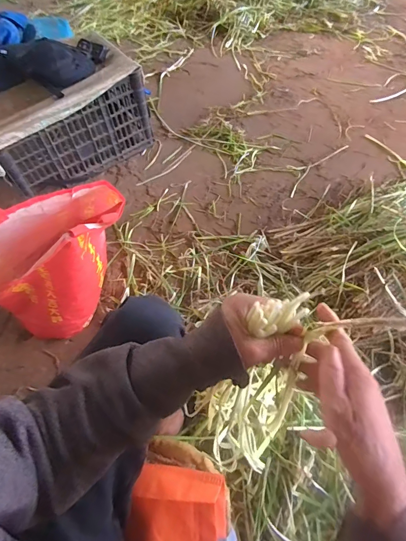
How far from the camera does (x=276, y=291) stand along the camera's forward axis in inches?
36.91

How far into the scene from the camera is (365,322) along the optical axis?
318 millimetres

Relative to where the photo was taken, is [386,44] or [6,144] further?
[386,44]

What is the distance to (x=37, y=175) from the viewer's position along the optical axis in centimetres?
107.8

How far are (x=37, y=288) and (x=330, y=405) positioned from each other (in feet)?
2.451

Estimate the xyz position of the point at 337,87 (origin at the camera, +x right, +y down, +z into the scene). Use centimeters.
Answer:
(56.3, -77.2, 142.7)

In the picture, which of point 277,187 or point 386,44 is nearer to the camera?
point 277,187

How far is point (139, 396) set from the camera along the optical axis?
367mm

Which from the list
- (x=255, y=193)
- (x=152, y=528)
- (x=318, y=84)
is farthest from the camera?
(x=318, y=84)

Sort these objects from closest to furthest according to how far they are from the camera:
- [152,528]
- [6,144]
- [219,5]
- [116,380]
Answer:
[116,380] → [152,528] → [6,144] → [219,5]

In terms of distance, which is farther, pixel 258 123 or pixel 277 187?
pixel 258 123

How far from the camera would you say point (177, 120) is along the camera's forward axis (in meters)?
1.325

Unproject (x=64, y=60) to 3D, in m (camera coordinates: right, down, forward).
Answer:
(-0.386, -0.586, 0.932)

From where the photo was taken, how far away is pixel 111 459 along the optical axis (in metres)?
0.407

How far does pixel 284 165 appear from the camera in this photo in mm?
1198

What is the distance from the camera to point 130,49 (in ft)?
5.373

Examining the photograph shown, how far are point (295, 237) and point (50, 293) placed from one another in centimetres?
68.1

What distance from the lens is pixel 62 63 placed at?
0.934m

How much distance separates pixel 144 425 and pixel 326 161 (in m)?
1.105

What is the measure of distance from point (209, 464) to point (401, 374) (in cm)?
48.0

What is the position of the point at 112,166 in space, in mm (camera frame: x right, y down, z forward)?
(-314, -364, 1194)

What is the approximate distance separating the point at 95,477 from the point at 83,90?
98.4cm

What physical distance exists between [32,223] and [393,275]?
84.6cm
